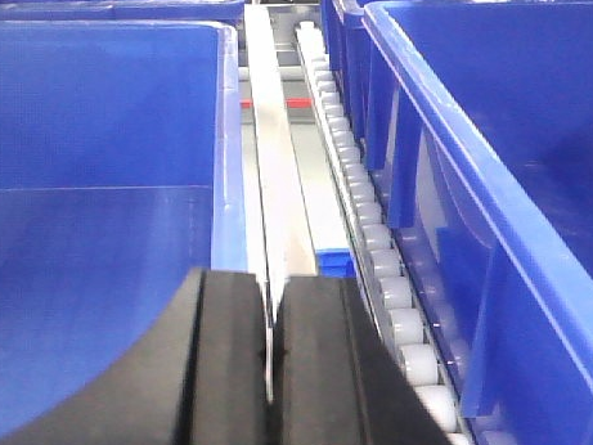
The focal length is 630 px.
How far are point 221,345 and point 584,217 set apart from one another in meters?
0.56

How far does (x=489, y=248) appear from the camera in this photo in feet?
1.14

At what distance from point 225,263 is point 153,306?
22.1 centimetres

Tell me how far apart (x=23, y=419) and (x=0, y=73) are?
0.943ft

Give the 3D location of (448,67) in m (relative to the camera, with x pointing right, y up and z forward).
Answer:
(0.142, 0.146, 0.599)

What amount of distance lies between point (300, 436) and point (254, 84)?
0.74 meters

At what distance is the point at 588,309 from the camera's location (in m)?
0.25

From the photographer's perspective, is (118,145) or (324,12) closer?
(118,145)

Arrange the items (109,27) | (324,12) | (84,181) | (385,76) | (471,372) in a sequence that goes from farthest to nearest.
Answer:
(324,12)
(84,181)
(385,76)
(109,27)
(471,372)

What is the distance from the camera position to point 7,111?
0.53 metres

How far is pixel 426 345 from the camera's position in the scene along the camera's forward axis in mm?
469

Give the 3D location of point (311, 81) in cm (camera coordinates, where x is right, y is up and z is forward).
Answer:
(2.2, 19.6, 87.3)

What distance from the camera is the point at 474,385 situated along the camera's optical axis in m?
0.38

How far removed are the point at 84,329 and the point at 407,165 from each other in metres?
0.28

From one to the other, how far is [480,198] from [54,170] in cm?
40.4

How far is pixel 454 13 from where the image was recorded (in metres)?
0.57

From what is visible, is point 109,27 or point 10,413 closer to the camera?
point 10,413

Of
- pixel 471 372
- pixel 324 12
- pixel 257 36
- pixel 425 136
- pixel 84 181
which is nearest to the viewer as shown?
pixel 471 372

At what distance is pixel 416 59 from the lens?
1.482ft

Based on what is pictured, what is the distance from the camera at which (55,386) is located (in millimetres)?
410

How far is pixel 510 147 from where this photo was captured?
2.138 feet

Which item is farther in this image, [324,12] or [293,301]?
[324,12]

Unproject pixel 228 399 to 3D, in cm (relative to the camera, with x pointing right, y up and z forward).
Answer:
(-0.9, -2.4, 8.7)
